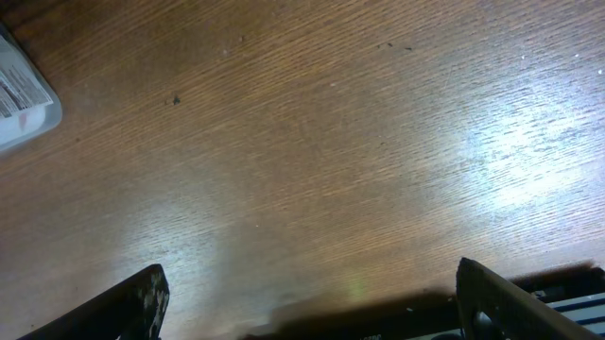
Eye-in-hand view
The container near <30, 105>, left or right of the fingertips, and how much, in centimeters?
left 16.6 cm

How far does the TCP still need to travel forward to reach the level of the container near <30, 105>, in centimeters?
11.3 cm

